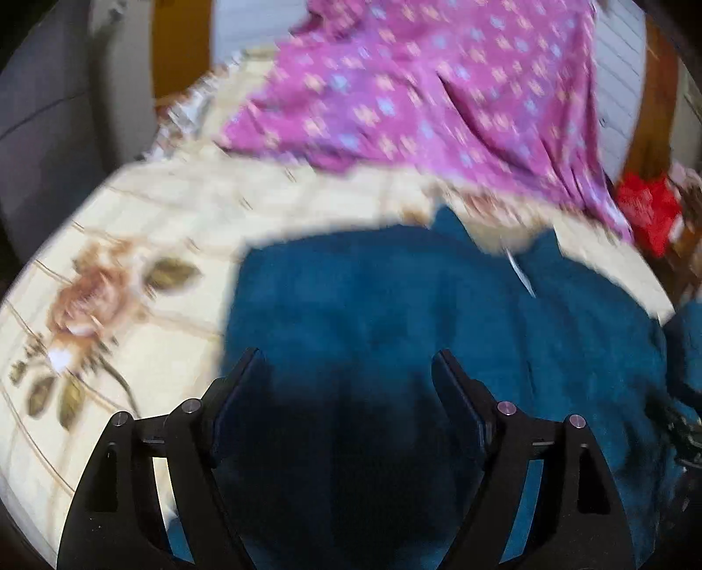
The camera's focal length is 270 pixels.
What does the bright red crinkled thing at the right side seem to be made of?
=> Thin plastic
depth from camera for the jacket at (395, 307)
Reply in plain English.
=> Somewhere near 181 mm.
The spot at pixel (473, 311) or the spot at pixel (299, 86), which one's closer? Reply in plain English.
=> I'd say the spot at pixel (473, 311).
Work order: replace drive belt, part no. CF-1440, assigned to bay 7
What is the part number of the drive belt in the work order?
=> CF-1440
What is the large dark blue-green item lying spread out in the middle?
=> A jacket or similar garment
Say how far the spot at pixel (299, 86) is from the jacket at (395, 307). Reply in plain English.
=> 488 mm
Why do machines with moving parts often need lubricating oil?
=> Oil reduces friction between the moving parts, so they wear more slowly and run cooler.
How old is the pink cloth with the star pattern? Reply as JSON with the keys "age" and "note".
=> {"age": null, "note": "The photo can't show how old the cloth is."}
